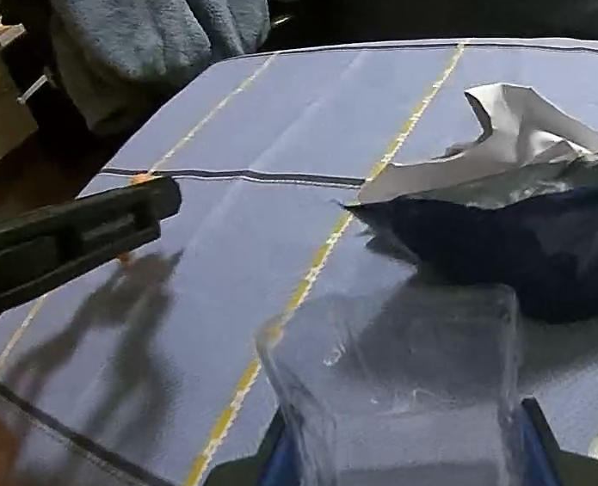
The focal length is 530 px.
### Range to the point at (282, 113)? Reply in plain English.
That's 34.2 cm.

### Range to the dark blue snack bag seen at (547, 234)? Reply in plain English.
That's 14.3 cm.

### Range to the point at (495, 206)? Reply in plain English.
That's 14.2 cm.

### Range to the point at (440, 34)? Reply in plain English.
That's 56.2 cm.

### Range to the point at (523, 432)? Reply in plain English.
That's 9.7 cm.

